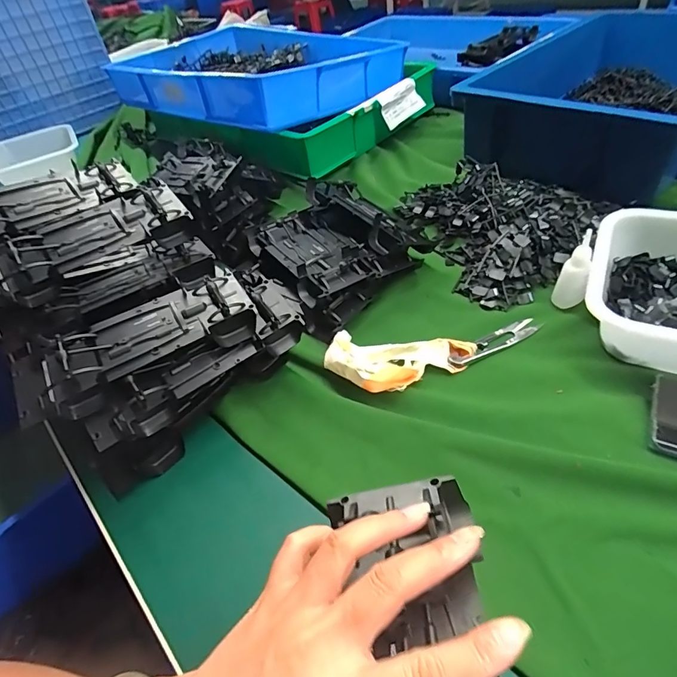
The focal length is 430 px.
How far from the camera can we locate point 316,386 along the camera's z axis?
0.40 m

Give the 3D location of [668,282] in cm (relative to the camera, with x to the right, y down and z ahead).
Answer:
(32.0, -5.4, 41.2)

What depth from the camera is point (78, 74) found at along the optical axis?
1031mm

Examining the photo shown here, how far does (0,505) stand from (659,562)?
1773mm

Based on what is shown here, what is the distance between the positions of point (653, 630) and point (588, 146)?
20.45 inches

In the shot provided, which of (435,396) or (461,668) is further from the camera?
(435,396)

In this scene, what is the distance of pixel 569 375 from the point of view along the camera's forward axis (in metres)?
0.38

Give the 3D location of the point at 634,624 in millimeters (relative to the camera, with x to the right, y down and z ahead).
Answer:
(174, 168, 251)

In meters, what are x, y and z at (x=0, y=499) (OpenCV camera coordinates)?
(-1.104, 0.528, 1.392)

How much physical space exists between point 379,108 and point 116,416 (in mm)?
622

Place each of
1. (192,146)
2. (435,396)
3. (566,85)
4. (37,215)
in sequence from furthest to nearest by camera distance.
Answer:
(566,85)
(192,146)
(37,215)
(435,396)

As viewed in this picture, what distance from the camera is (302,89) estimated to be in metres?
0.69

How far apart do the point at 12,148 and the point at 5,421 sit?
2.760 feet

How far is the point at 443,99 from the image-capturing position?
803 mm

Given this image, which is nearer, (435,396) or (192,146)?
(435,396)

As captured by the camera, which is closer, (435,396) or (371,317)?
(435,396)

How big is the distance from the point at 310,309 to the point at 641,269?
0.33 metres

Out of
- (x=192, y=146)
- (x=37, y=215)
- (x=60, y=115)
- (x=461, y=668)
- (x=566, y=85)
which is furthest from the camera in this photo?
(x=60, y=115)

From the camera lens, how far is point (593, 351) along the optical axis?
1.275ft

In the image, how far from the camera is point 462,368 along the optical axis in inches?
15.69

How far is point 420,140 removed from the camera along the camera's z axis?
756mm

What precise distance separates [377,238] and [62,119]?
1038 mm

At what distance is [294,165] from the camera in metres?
0.69
